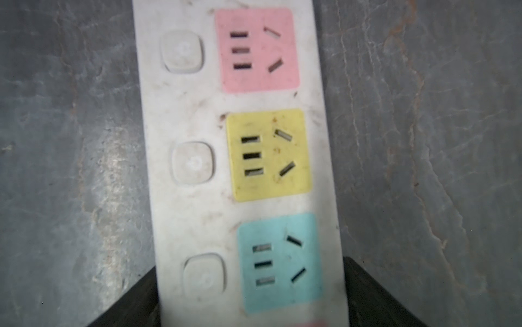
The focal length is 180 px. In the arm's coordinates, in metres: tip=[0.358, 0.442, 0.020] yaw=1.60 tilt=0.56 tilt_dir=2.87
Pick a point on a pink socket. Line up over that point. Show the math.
Pink socket: pixel (257, 49)
Where the gripper would land: (256, 267)
Gap right in the picture ≈ -0.005 m
Gap up in the picture ≈ 0.095 m
Picture right, in the arm's axes = (cos(yaw), sin(yaw)) = (cos(1.60), sin(1.60)) = (-0.029, 1.000)
Picture up, in the arm's axes = (-sin(yaw), cos(yaw)) = (-1.000, -0.029)
Move = gap right · picture right + gap up · picture up = -0.005 · (-0.029, 1.000) + 0.095 · (-1.000, -0.029) = (-0.095, -0.008) m
Target = tip + move = (0.358, 0.442) + (-0.095, -0.008) = (0.263, 0.434) m
Distance to move = √((-0.095)² + (-0.008)²) = 0.095 m
Already lined up (within 0.02 m)? 0.095 ≥ 0.02, so no
